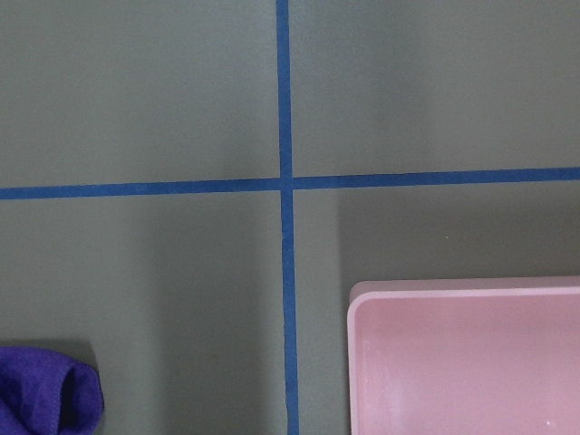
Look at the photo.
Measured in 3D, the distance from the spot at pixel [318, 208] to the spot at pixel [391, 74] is 12 cm.
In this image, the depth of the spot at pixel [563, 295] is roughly 32 cm.
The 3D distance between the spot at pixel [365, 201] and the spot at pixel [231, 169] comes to 11 cm.
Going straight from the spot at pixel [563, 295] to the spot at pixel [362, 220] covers 16 cm.
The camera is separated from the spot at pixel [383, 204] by 34 cm.
